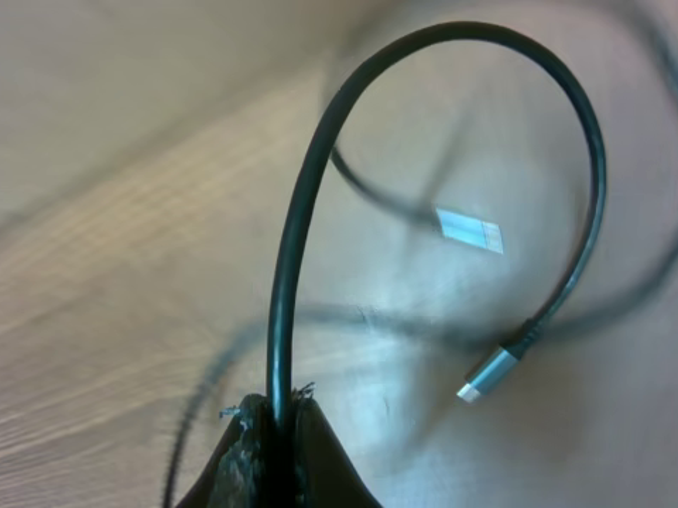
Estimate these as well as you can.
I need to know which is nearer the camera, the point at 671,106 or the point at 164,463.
The point at 671,106
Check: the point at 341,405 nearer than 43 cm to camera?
Yep
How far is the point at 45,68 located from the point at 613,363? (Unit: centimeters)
Around 28.4 cm
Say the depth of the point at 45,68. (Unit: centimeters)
Around 20.3 cm
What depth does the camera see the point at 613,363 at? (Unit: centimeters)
Around 19.8 cm
